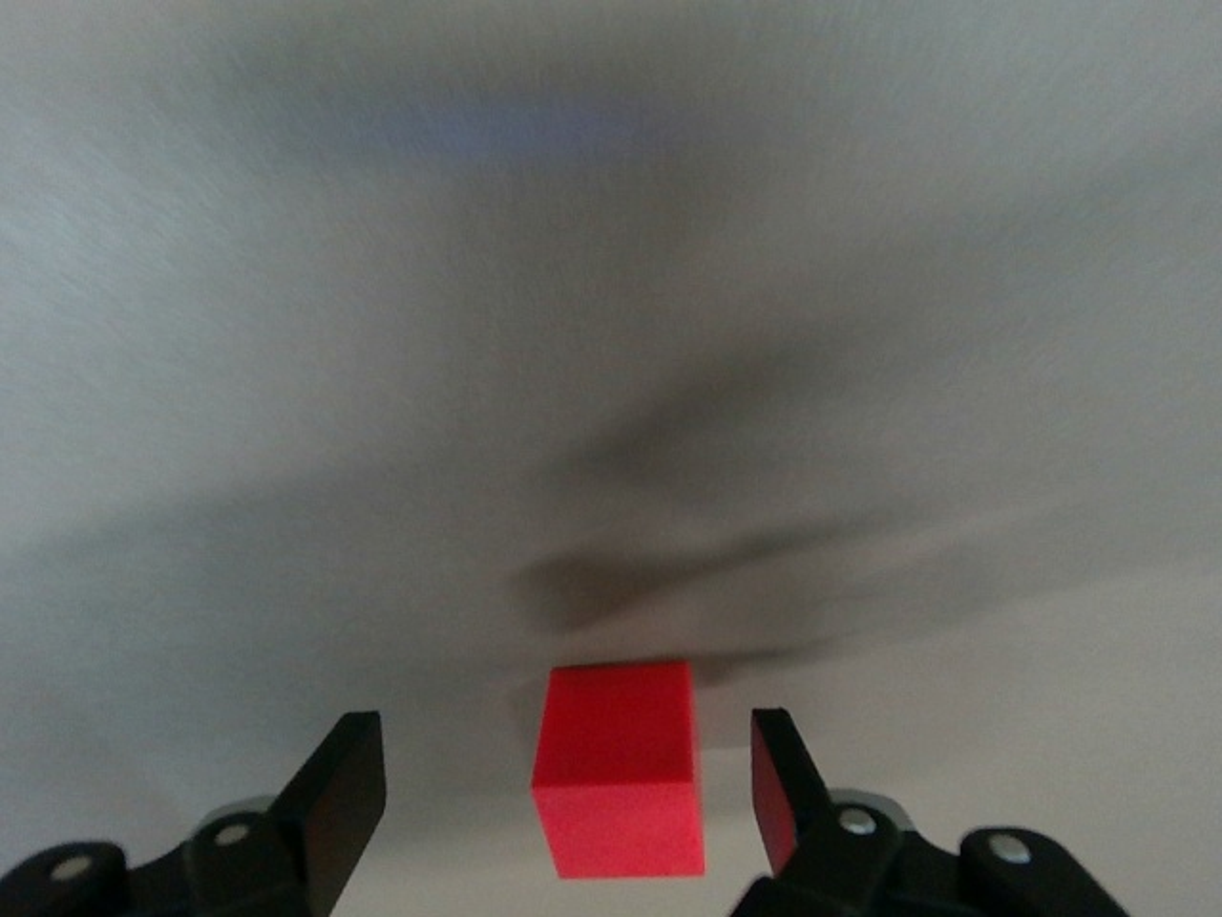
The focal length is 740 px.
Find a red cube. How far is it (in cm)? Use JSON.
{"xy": [617, 765], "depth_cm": 16.5}
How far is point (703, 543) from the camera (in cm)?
16.7
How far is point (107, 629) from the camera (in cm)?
19.3
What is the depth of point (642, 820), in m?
0.166
